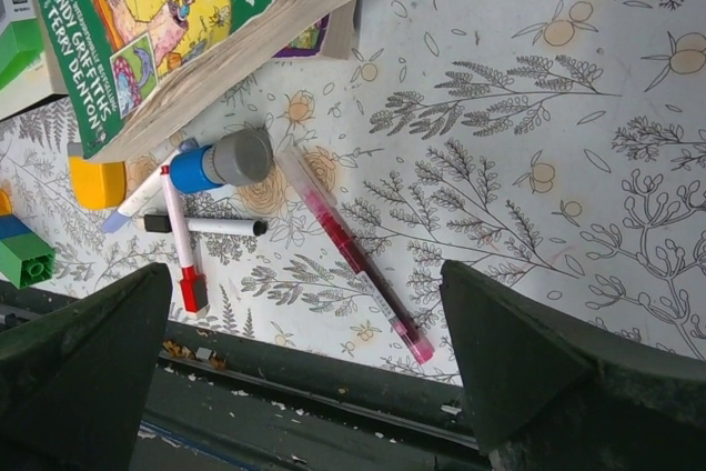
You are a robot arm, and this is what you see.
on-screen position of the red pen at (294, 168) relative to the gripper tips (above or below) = Above.
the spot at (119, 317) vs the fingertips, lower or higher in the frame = Lower.
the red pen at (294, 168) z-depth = 28 centimetres.
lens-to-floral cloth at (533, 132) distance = 22 centimetres.
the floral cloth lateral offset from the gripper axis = Right: 10 centimetres.
